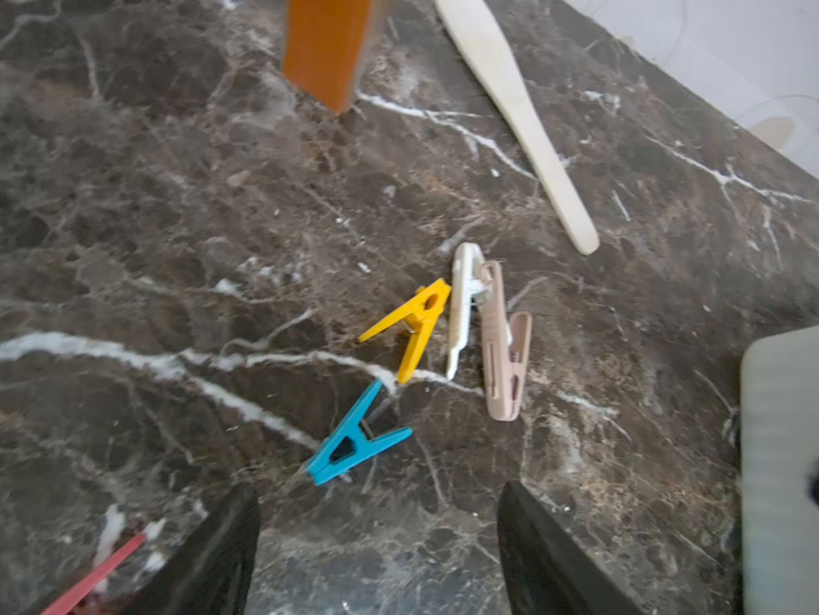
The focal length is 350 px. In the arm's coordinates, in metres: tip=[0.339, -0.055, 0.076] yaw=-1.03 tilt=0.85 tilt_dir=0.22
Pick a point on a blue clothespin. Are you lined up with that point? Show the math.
Blue clothespin: at (357, 442)
Going straight down, the gripper lands at: (330, 475)
Error right in the image: about 0.011 m
Error up in the image: about 0.013 m
Image right, in the arm's axes = (cos(yaw), sin(yaw)) = (cos(-1.03), sin(-1.03)) = (0.515, -0.857)
Image up, in the arm's axes = (-sin(yaw), cos(yaw)) = (0.857, 0.515)
Move = error right * image right + error up * image up = 0.011 * (0.515, -0.857) + 0.013 * (0.857, 0.515) = (0.017, -0.003) m
New position = tip + move = (0.339, -0.055) + (0.017, -0.003) = (0.356, -0.058) m
Distance to move = sqrt(0.017^2 + (-0.003)^2) = 0.017 m
Lined up (within 0.02 m)? 0.017 < 0.02, so yes
